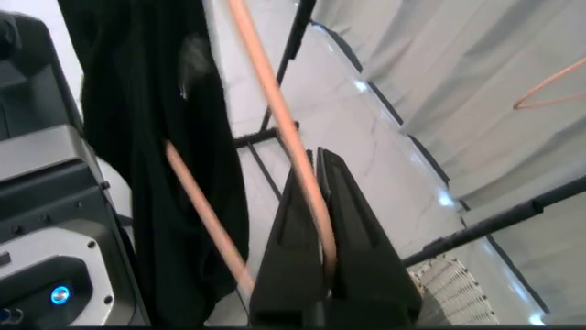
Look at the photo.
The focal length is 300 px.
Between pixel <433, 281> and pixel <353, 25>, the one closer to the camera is pixel <433, 281>.
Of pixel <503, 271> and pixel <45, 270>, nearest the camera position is pixel <45, 270>.
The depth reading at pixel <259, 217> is 1.1 metres.
